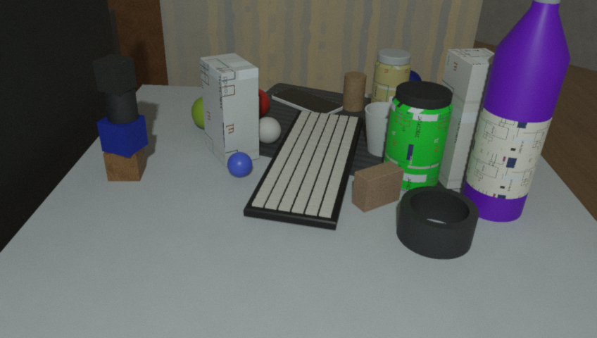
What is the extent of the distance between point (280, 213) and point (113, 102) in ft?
0.933

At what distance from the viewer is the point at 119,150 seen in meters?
0.732

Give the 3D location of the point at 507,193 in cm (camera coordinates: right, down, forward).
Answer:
(28.8, 3.4, 67.9)

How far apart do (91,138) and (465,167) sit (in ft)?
2.350

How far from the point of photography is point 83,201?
714mm

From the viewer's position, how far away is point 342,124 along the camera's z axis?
92.4 centimetres

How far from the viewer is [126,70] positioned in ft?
2.270

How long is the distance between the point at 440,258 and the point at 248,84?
14.88 inches

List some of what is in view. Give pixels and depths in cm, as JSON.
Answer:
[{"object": "box", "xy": [376, 186], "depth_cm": 70.1}, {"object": "cylinder", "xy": [121, 107], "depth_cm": 70.7}, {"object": "ball", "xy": [239, 164], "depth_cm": 76.3}]

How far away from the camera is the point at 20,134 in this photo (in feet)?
2.443

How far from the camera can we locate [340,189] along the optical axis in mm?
735

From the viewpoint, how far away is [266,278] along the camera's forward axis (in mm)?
588

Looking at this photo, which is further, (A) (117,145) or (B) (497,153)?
(A) (117,145)

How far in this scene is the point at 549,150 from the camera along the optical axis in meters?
2.283

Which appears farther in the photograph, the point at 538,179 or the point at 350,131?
the point at 350,131

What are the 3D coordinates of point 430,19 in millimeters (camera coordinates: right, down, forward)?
(340, -385, 1274)

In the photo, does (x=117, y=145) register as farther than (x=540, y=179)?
No

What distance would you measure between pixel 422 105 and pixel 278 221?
10.12 inches
